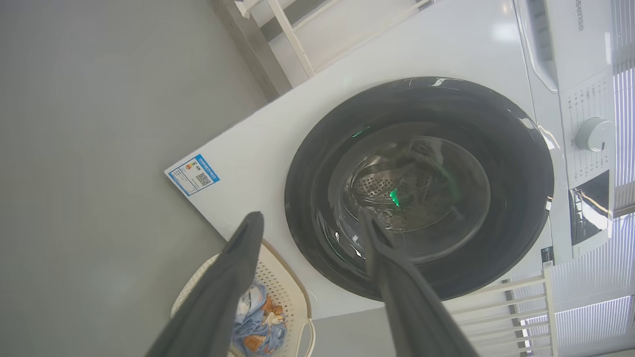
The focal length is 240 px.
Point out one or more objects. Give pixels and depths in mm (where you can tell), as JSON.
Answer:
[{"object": "washer", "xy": [278, 129], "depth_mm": 452}, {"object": "panel lettering", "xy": [579, 15]}, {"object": "dial", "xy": [593, 134]}, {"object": "basket", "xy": [293, 293], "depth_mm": 654}, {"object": "clothes", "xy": [258, 327], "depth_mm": 546}, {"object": "blue label", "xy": [192, 174], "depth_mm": 531}]

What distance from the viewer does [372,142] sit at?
0.445 meters

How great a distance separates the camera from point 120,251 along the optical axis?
0.429 m

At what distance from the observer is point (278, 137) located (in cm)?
45.9

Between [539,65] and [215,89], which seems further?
[215,89]

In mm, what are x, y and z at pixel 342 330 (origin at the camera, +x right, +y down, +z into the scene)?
(105, 600, 1039)

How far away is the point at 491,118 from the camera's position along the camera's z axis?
36.7cm

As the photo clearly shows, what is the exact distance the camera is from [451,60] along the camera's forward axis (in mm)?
359

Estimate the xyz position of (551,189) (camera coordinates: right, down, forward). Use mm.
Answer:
(396, -4, 395)

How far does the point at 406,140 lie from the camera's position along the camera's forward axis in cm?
44.7

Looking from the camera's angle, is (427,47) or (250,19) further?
(250,19)

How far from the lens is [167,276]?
48.8 centimetres

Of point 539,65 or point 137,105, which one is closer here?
point 539,65

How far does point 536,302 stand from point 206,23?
2.707 metres

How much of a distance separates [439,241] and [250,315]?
0.452 metres

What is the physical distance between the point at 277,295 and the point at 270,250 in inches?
6.00

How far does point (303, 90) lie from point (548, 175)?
43.1 cm

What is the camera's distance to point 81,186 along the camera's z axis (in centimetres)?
41.0
